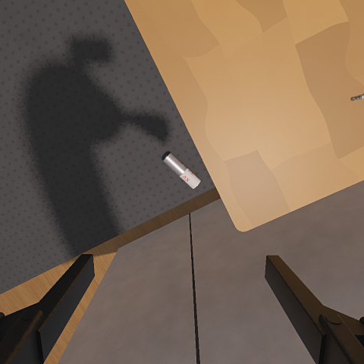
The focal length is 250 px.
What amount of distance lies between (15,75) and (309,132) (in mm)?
454

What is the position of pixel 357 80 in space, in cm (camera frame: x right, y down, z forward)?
(25.2, -14.5, 36.6)

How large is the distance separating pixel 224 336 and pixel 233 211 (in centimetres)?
27.9

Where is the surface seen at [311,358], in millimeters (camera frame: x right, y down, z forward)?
(200, 275, 392)

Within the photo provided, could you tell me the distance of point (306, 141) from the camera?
386mm

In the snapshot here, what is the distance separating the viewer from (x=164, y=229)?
48.93 inches

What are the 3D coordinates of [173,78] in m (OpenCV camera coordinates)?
(-0.012, -0.153, 0.366)

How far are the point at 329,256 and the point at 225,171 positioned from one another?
0.359 meters

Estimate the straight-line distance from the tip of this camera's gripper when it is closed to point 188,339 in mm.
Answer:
501

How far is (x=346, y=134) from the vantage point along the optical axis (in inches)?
15.09

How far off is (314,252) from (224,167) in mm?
369

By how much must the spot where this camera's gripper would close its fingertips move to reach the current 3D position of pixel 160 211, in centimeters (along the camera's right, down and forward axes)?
(-3.5, 0.4, 28.0)

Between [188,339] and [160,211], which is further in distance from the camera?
[188,339]

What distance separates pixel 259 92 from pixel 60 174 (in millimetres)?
339

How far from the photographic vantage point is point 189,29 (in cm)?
35.2

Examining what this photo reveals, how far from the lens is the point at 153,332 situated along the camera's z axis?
61.0cm

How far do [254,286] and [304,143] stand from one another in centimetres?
36.7

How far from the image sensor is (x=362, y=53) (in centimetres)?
35.8

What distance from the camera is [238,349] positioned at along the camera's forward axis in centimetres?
46.3

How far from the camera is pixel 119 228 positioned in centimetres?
42.2

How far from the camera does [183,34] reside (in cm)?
35.3
